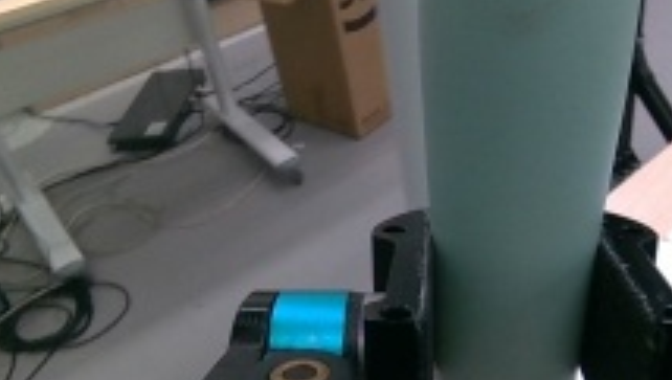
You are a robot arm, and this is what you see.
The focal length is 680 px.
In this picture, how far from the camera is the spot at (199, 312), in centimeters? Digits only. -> 154
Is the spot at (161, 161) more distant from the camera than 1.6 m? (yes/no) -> Yes.
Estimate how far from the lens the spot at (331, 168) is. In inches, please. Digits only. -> 75
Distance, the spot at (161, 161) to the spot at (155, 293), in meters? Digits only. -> 0.57
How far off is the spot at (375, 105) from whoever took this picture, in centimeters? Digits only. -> 201
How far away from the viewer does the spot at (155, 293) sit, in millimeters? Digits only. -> 1615
